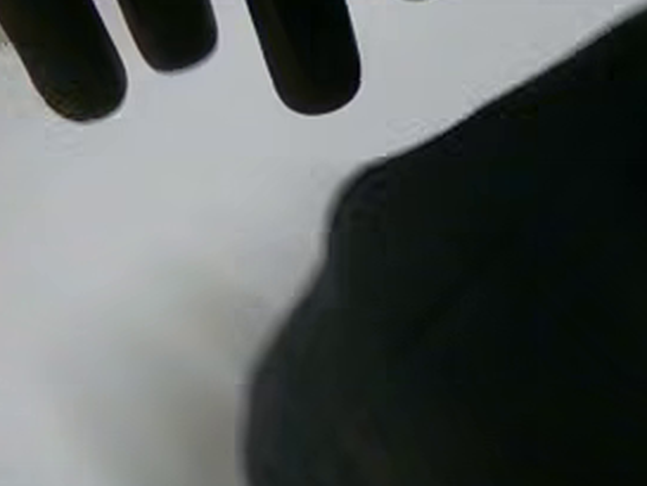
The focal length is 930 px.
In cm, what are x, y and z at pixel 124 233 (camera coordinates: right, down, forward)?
(-6.1, -0.3, 29.4)

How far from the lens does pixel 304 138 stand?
28.5 cm

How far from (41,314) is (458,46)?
0.486 feet

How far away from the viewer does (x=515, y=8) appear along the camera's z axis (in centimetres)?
28.2

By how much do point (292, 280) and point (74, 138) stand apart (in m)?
0.184

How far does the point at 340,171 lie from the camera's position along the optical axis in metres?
0.259

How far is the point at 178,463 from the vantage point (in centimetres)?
20.3

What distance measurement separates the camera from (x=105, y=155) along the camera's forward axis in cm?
35.2

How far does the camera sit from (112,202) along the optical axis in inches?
12.40

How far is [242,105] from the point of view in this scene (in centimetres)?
32.6

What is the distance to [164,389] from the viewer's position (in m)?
0.224

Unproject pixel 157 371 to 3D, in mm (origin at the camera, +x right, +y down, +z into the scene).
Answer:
(-40, 31, 231)

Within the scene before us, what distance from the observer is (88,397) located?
23.6 centimetres

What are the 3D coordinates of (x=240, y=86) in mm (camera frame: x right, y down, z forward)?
(-30, -57, 340)

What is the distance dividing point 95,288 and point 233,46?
140mm
